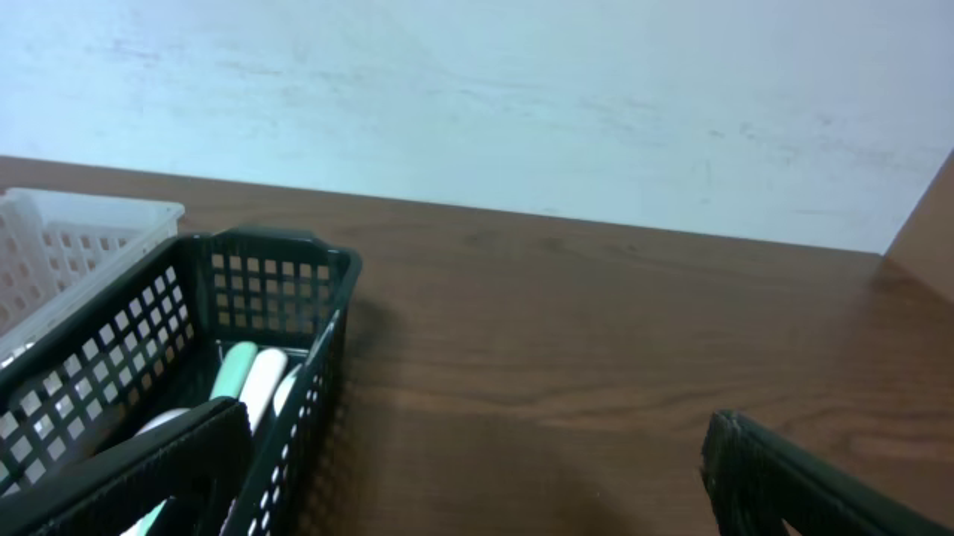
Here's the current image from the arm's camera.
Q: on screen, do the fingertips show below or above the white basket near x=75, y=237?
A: below
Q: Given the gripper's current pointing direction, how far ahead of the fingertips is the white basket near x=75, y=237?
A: 9.6in
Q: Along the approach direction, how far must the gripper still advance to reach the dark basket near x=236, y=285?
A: 8.8in
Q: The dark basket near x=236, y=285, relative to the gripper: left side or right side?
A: left
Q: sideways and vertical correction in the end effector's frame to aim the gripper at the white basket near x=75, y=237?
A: left: 11.2in, then down: 2.0in
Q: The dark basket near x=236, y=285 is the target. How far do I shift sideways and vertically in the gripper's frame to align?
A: left: 6.5in, then down: 3.1in
